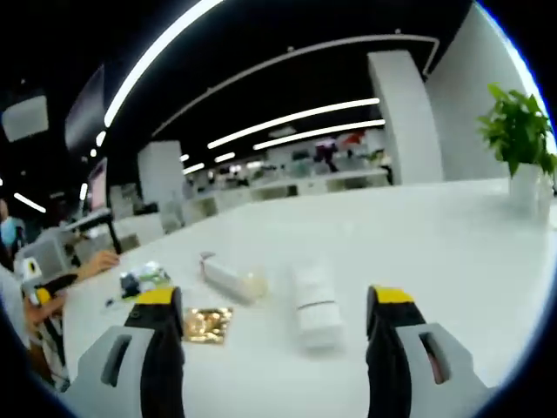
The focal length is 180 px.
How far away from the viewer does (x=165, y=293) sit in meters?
0.087

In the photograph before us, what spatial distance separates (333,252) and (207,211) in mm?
3552

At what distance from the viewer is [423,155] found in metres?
1.826

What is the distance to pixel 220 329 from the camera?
17.1 centimetres

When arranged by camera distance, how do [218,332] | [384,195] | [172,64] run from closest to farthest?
1. [218,332]
2. [384,195]
3. [172,64]

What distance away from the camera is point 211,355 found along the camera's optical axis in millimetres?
133

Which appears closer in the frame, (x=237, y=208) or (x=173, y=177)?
(x=237, y=208)

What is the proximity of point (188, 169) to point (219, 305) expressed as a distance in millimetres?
5709

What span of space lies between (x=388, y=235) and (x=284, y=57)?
9.138 ft

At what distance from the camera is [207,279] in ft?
0.946

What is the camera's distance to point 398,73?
164.2cm

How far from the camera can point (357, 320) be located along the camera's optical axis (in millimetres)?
153

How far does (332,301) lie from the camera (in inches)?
6.05

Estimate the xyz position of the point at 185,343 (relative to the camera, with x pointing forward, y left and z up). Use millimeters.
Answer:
(148, 101, -152)

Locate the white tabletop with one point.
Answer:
(452,226)

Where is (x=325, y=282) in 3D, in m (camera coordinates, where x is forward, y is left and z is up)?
(0.191, -0.056, -0.083)

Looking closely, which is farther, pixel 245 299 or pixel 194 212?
pixel 194 212

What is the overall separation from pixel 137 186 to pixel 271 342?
5.550 metres
